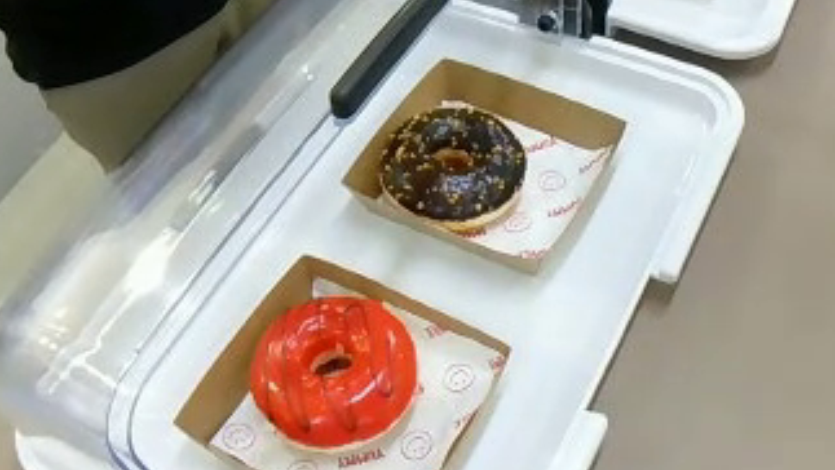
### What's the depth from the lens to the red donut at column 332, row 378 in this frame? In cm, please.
roughly 49 cm

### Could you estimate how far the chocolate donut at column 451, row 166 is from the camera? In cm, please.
roughly 59 cm

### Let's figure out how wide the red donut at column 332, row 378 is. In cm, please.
roughly 9 cm

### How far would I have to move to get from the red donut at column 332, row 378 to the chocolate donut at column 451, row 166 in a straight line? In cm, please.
roughly 17 cm

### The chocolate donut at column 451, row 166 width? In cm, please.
roughly 9 cm

